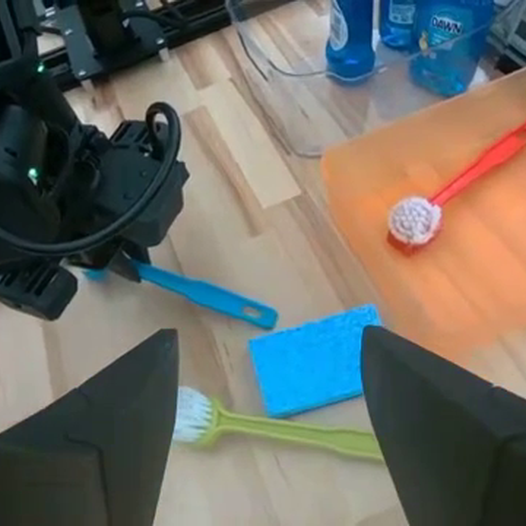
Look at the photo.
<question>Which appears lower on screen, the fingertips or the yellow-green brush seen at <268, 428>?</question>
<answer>the yellow-green brush seen at <268, 428></answer>
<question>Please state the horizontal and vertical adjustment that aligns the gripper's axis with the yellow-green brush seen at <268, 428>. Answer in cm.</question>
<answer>2 centimetres to the right / 17 centimetres down</answer>
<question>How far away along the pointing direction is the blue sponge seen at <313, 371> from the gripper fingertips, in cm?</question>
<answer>21 centimetres</answer>
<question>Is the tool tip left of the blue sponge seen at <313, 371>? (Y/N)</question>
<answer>Y</answer>
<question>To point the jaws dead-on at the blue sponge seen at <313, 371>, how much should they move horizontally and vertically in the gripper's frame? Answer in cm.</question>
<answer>5 centimetres to the right / 14 centimetres down</answer>
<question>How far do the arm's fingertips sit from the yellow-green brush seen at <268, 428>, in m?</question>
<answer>0.24 metres</answer>
